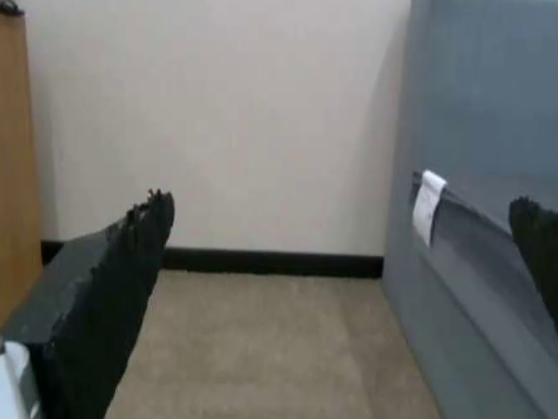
What's the as-the-crow-flies distance from pixel <512, 104> to pixel <214, 90>?
[a] 0.24 metres [b] 0.40 metres [c] 0.67 metres
c

At what distance from the camera does pixel <464, 124> appear?
[a] 0.87 metres [b] 0.41 metres
a

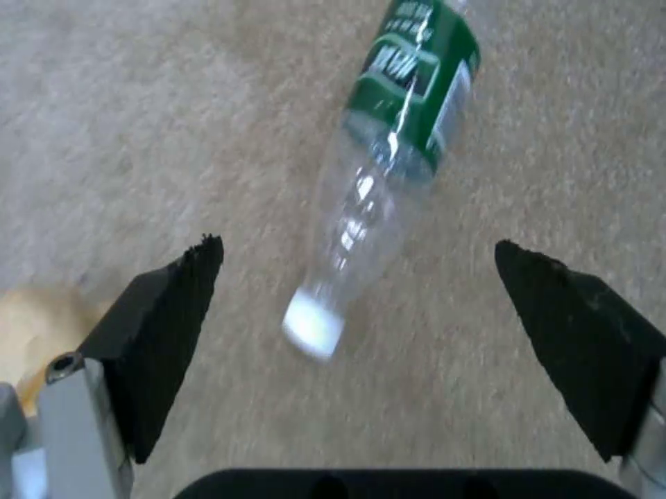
What's the as-the-crow-flies distance from pixel <136, 202> to pixel <417, 159>?
[a] 0.14 metres [b] 0.21 metres
b

At what distance from the camera does pixel <228, 79> appear?
[a] 0.07 metres [b] 0.26 metres [c] 0.13 metres
b

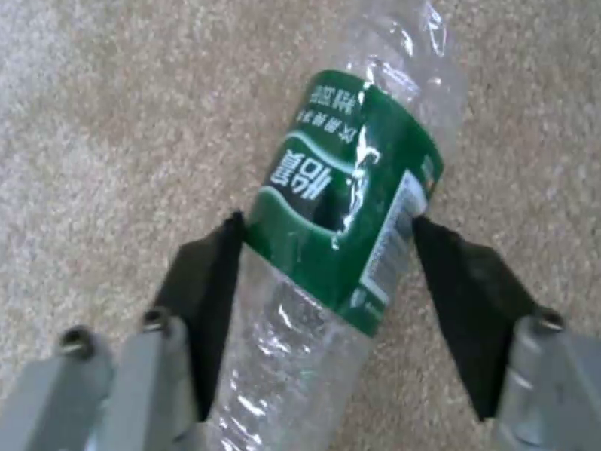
What's the as-the-crow-flies distance from pixel <419, 170> to pixel <476, 55>?
[a] 0.08 metres [b] 0.05 metres
a

At what distance from the camera does pixel <419, 170> appear?
[a] 0.13 metres [b] 0.19 metres [c] 0.09 metres
a

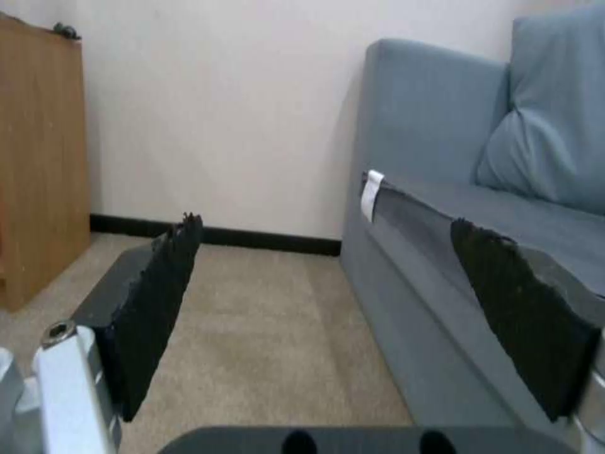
What's the as-the-crow-flies distance from pixel <92, 127> to pixel <2, 285>?
[a] 0.26 metres [b] 0.45 metres
b

At what distance from the camera does pixel <437, 286> appear?
[a] 0.52 metres [b] 1.68 metres [c] 0.93 metres
a

